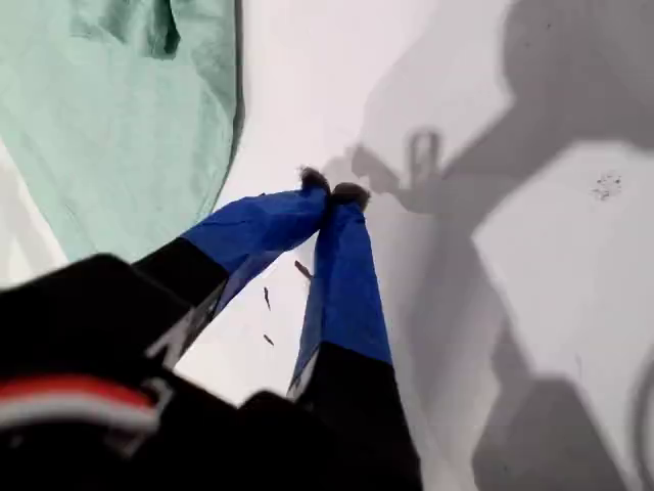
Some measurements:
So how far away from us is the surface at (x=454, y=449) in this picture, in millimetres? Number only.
189
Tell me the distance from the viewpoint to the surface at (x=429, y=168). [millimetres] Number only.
176
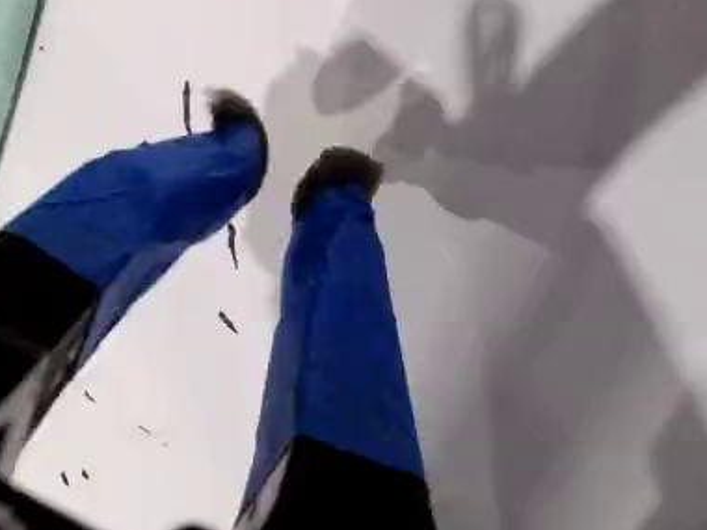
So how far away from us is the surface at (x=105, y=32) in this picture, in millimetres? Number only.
226
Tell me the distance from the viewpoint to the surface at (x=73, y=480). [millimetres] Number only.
270
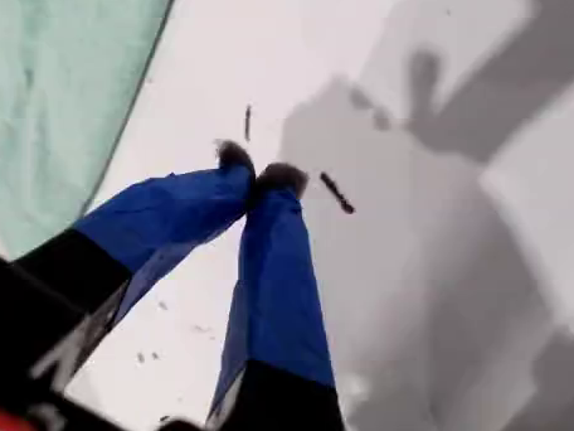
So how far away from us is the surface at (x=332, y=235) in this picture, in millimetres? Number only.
208
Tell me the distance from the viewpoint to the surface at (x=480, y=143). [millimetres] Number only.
174
